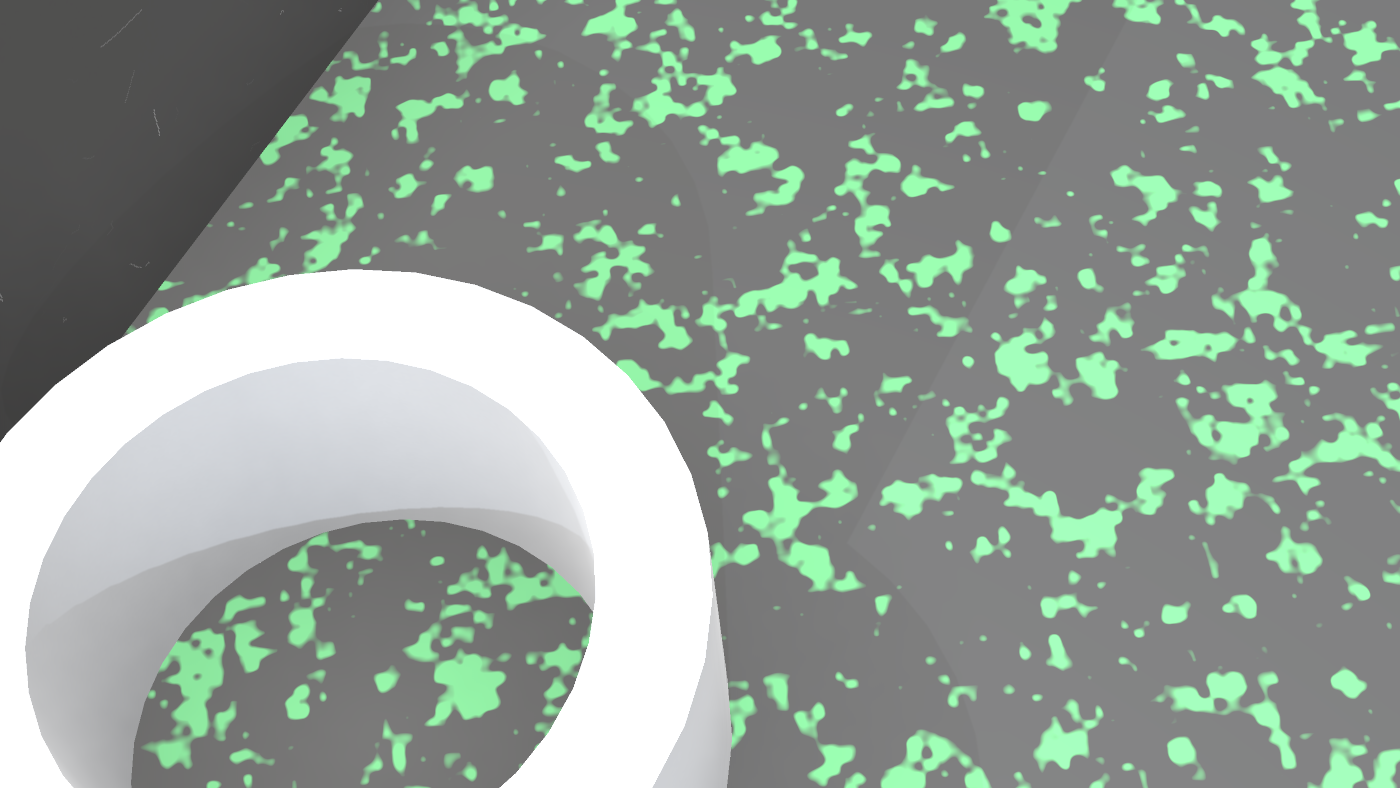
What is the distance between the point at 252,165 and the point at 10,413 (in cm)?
6.7

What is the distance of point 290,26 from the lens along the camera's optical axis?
14.93 inches

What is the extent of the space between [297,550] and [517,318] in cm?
6.4

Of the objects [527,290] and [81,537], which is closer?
[81,537]

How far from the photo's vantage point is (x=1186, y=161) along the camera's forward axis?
372mm

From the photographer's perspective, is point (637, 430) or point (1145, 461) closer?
point (637, 430)

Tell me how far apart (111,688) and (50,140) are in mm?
84

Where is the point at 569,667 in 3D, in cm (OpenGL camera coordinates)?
(-2.0, -4.2, -32.9)

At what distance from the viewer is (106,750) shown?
31.3cm

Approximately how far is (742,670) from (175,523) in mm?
88

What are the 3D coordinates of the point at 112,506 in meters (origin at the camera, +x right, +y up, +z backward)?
(-0.083, -0.016, -0.303)

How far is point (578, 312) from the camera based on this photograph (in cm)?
36.3

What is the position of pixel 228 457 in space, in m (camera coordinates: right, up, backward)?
(-0.070, -0.009, -0.317)

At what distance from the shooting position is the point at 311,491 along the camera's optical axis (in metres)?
0.333

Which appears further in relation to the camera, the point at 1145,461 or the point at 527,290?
the point at 527,290

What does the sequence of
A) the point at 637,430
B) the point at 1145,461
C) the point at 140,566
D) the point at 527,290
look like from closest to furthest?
the point at 637,430 → the point at 140,566 → the point at 1145,461 → the point at 527,290

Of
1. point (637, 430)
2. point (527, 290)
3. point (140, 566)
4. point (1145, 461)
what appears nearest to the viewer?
point (637, 430)

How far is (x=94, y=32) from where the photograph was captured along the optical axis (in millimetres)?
329

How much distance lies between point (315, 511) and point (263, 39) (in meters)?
0.089

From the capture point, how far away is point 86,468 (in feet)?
0.974

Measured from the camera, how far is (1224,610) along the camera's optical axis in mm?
327

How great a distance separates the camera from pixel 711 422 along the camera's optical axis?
0.350m

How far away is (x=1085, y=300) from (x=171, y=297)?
0.513ft
